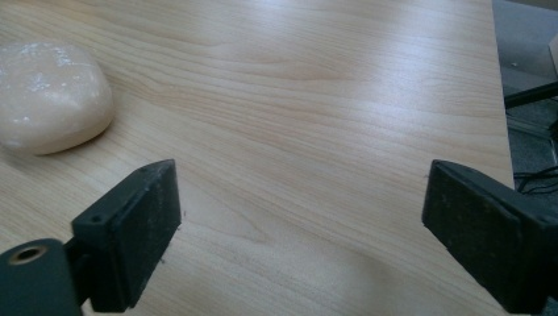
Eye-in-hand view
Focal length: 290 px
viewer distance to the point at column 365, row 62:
214 mm.
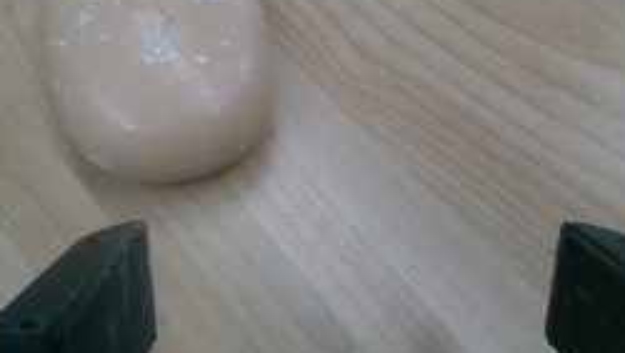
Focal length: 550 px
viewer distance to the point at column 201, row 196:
145 mm.
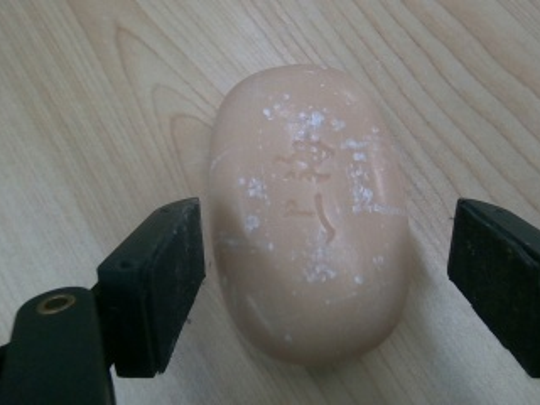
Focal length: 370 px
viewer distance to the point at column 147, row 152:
136 mm.
